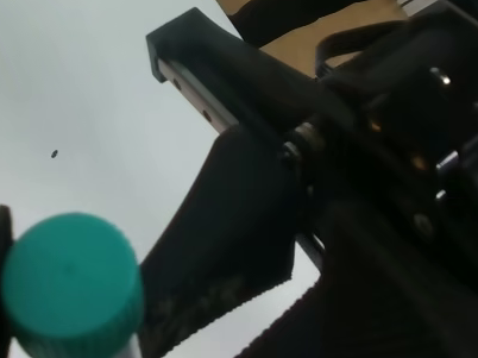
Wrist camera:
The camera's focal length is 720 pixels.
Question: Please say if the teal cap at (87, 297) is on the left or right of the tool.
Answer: left

